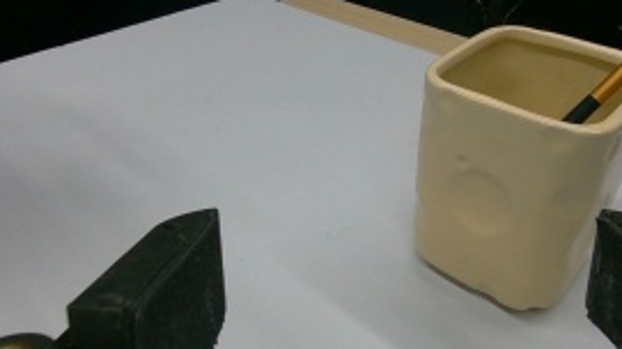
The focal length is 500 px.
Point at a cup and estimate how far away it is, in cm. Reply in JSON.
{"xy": [519, 171], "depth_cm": 19.6}
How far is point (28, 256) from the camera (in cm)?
28.5
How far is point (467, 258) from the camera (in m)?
0.243
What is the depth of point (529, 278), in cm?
22.5
